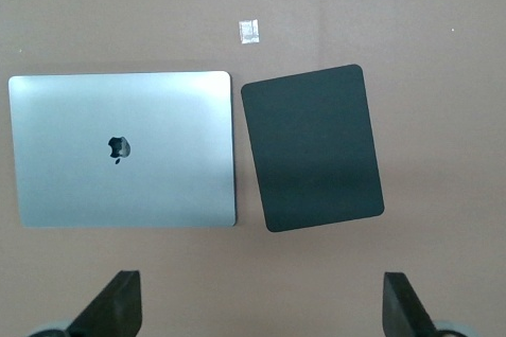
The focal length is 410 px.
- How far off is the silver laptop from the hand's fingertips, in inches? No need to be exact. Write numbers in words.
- Eighteen inches
